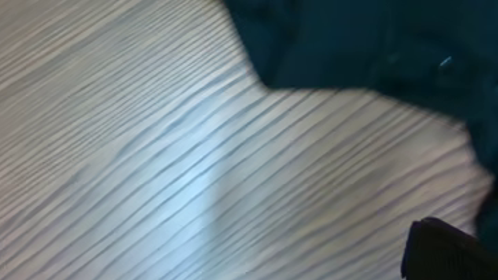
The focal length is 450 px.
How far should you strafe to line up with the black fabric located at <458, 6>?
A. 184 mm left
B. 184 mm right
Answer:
B
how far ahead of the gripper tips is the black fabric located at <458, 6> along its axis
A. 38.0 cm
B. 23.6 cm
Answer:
B
